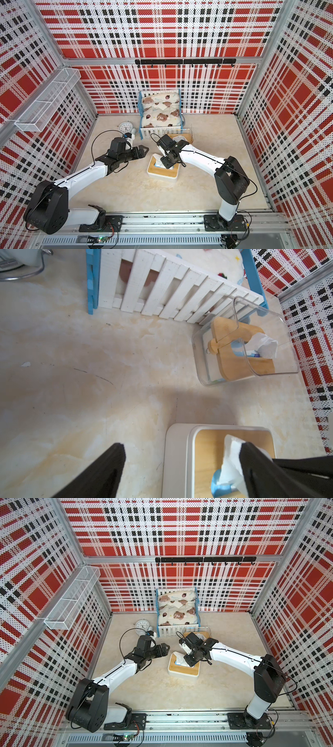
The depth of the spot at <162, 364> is 240 mm.
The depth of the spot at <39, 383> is 168 mm.
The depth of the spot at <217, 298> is 226 mm.
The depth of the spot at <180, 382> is 246 mm.
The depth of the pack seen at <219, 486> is 163 mm.
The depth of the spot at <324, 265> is 473 mm.
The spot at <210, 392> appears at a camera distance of 272 mm.
